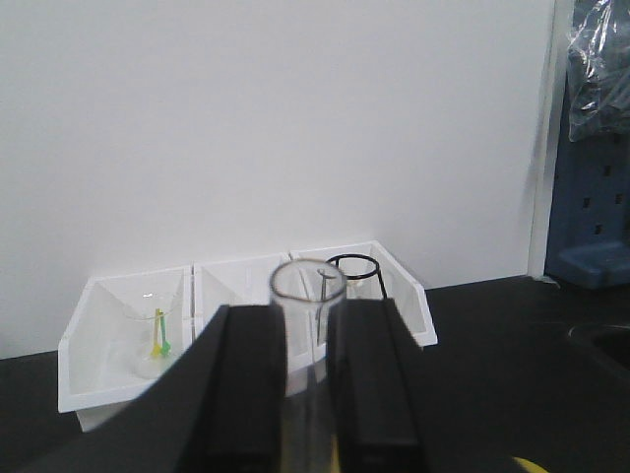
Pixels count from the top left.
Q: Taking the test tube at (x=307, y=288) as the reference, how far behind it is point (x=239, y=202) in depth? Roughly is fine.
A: about 64 cm
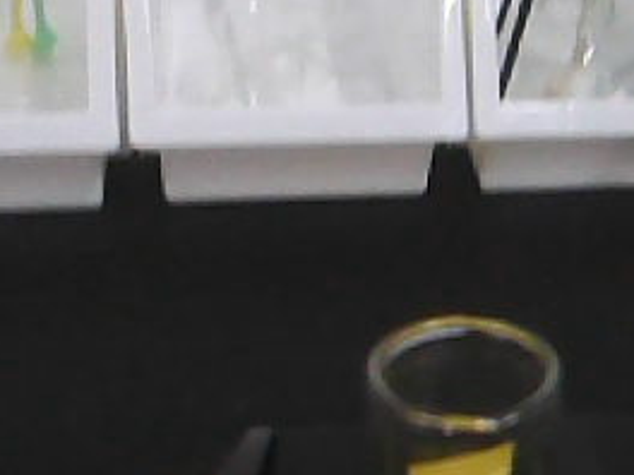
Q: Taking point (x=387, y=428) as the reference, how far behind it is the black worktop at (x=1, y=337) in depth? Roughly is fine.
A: about 40 cm
